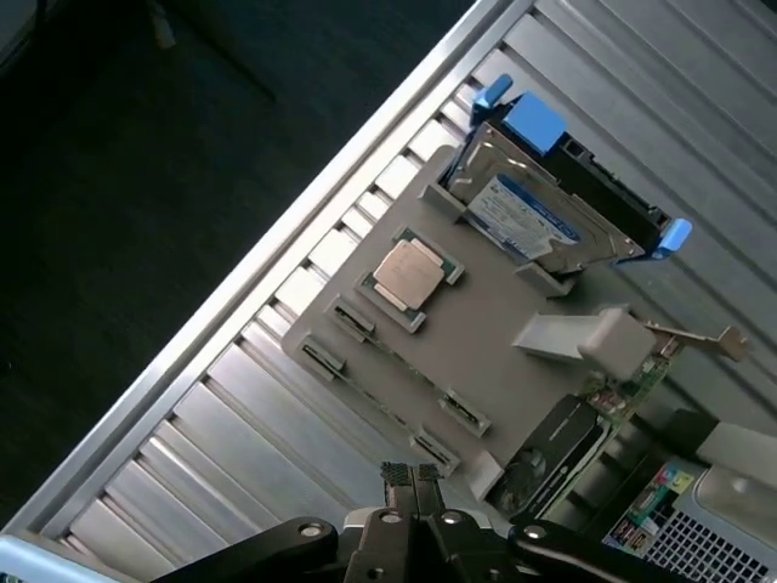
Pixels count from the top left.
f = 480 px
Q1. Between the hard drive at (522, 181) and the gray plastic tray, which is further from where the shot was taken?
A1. That would be the gray plastic tray.

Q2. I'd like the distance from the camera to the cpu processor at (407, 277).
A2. The cpu processor at (407, 277) sits about 0.356 meters away.

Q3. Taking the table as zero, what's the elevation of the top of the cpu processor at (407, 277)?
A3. Its top is 0.025 meters up.

